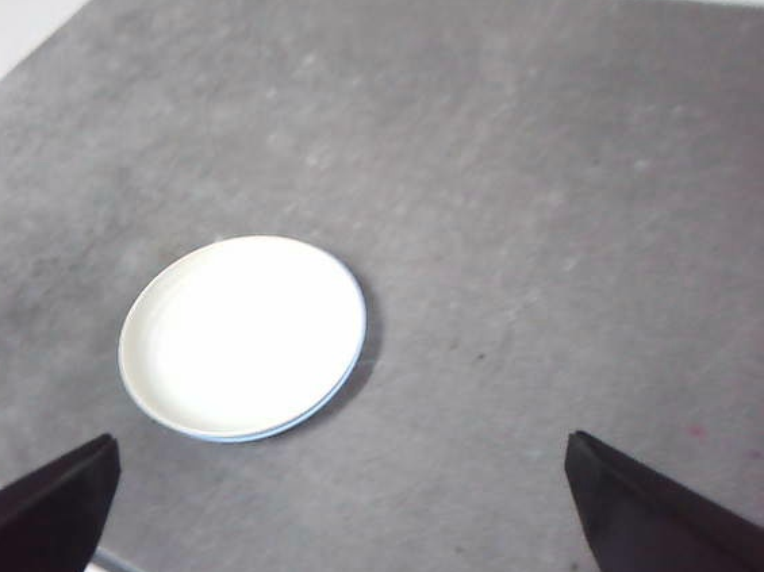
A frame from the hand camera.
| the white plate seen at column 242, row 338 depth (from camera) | 53 centimetres |
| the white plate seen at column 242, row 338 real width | 22 centimetres |
